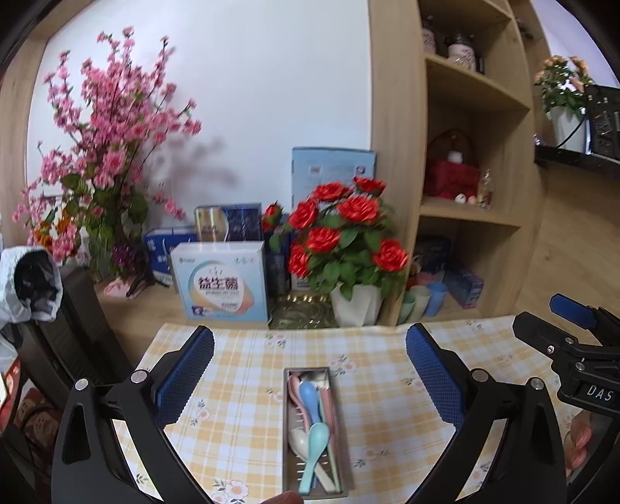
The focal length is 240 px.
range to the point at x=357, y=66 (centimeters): 64.9
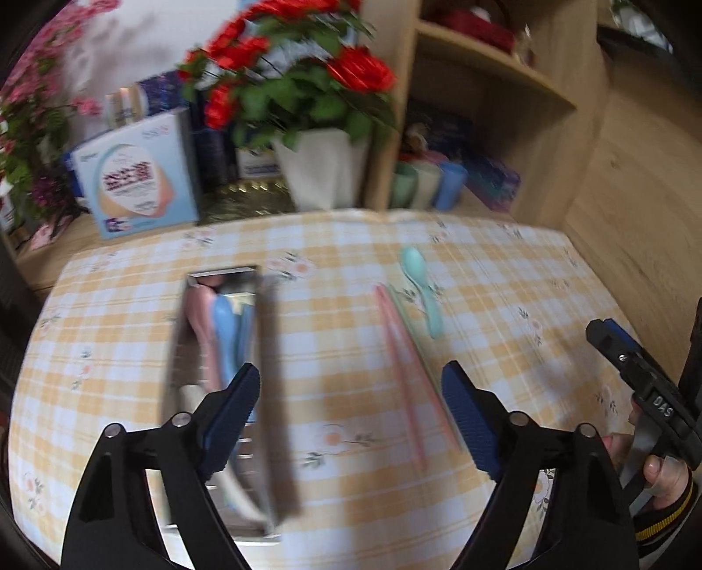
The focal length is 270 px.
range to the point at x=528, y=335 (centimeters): 32.0
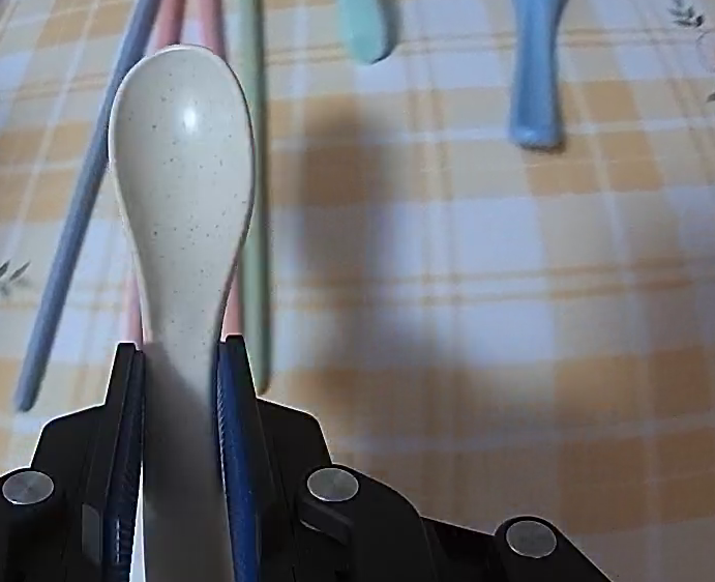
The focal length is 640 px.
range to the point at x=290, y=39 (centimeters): 24.6
